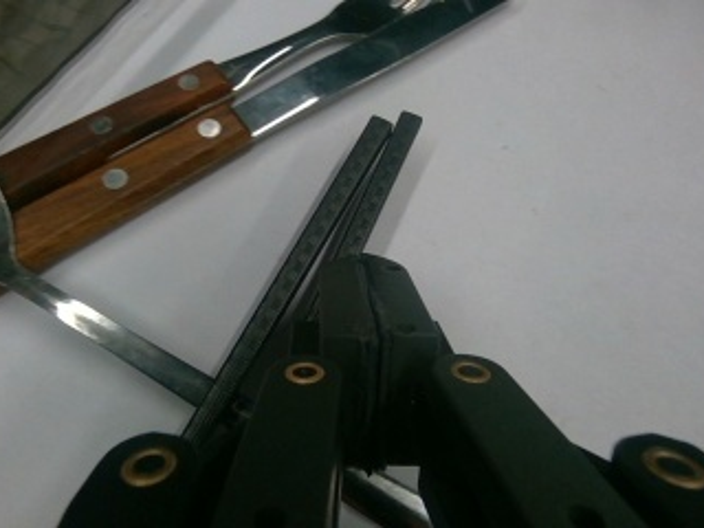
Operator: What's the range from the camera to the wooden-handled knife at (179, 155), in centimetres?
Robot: roughly 12.3 centimetres
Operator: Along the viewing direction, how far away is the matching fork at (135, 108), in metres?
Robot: roughly 0.127 metres
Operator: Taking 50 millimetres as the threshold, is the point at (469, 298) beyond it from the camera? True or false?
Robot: true
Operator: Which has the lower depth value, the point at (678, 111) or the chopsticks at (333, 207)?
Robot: the chopsticks at (333, 207)
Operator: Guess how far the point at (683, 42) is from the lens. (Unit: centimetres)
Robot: roughly 16.4 centimetres
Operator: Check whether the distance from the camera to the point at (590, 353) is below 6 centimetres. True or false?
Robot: false
